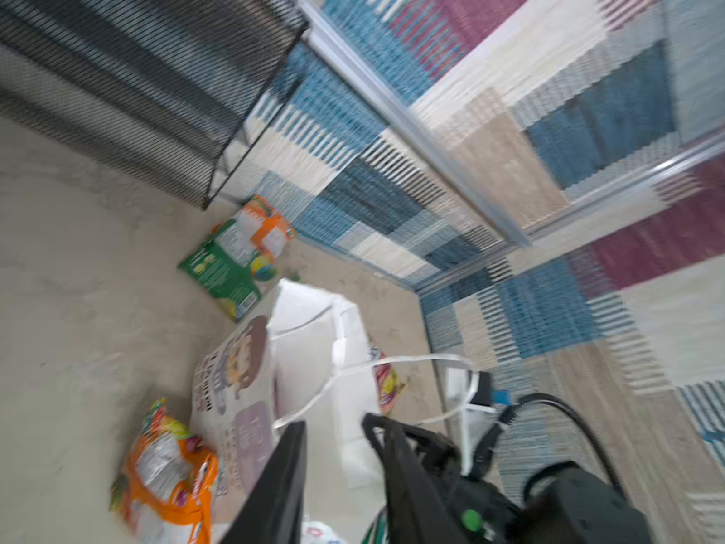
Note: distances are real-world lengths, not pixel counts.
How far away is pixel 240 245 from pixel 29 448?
0.374 m

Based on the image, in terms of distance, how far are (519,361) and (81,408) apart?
36.30 inches

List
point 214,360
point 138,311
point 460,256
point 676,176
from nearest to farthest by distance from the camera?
point 214,360, point 138,311, point 676,176, point 460,256

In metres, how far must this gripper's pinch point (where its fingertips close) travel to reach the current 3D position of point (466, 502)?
0.250

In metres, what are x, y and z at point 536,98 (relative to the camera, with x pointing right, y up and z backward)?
(0.320, 0.301, -0.577)

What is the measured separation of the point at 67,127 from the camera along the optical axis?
0.446m

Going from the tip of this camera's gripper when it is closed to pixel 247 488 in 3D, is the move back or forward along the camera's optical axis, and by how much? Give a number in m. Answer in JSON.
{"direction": "forward", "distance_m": 0.169}

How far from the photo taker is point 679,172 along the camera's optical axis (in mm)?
729

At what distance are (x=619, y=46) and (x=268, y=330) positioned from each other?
0.691 metres

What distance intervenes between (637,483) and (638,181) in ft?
2.020

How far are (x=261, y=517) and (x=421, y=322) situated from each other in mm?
1016

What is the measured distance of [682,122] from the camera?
67.5cm

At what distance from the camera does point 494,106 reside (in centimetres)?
57.9

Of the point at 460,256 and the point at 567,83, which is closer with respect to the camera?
the point at 567,83

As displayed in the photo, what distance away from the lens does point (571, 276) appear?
0.825 metres

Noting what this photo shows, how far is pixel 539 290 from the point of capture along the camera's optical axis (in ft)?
2.850

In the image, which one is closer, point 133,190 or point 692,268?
point 133,190

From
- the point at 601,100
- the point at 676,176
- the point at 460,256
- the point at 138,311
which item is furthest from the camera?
the point at 460,256

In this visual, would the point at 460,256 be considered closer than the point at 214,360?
No

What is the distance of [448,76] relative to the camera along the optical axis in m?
0.519

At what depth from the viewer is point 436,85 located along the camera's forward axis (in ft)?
1.741

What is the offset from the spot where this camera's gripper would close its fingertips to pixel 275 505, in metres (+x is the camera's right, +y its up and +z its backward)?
(-0.011, 0.002, 0.031)

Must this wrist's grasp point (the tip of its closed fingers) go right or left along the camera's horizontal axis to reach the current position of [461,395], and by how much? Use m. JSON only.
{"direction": "right", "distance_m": 0.108}

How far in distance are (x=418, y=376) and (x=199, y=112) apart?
31.76 inches

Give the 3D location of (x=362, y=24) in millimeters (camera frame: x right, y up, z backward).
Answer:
(-2, 341, -438)

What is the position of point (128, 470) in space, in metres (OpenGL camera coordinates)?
(-0.259, -0.205, -0.325)

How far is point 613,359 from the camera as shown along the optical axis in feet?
2.372
